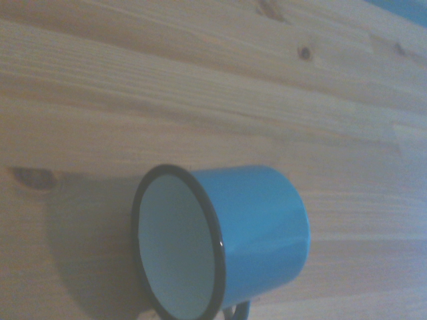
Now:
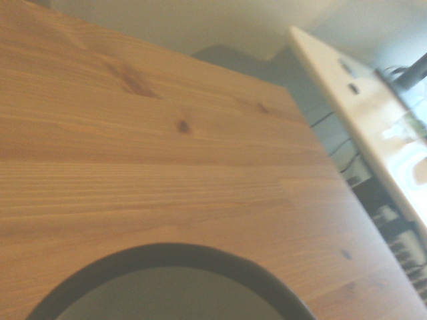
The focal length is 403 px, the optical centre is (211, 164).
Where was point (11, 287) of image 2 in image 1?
[137, 146]
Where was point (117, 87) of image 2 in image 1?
[250, 6]
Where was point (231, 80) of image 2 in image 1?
[371, 16]
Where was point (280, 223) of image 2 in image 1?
[381, 165]
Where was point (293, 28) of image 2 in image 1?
out of view
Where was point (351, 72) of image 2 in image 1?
out of view
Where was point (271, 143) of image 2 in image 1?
[398, 88]
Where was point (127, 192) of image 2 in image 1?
[238, 100]
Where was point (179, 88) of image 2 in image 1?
[311, 16]
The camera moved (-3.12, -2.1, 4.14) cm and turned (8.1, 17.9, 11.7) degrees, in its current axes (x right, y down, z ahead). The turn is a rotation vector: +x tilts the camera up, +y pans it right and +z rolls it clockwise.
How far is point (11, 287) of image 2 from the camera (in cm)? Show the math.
In image 1: (137, 146)
Lens distortion: small
Without the rotation = (137, 146) rotated by (-8.1, -17.9, -11.7) degrees = (-3, 236)
Disparity in y = 236 - 287 = -51 px
Pixels from centre = 236 - 164 = 72 px
Depth = (focal length * move down - pixels from centre * move ahead) / disparity = (403 * (-2.1) - 72 * 4.14) / (-51) = (-846.3 - 298.08) / (-51) = -1144.38 / (-51) = 22.4 cm
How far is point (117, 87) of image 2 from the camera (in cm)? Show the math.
In image 1: (250, 6)
Lens distortion: small
Without the rotation = (250, 6) rotated by (-8.1, -17.9, -11.7) degrees = (97, 73)
Disparity in x = 97 - 117 = -20 px
Pixels from centre = 97 - 211 = -114 px
Depth = (focal length * move right - pixels from centre * move ahead) / disparity = (403 * (-3.12) - (-114) * 4.14) / (-20) = (-1257.36 - (-471.96)) / (-20) = -785.4 / (-20) = 39.3 cm
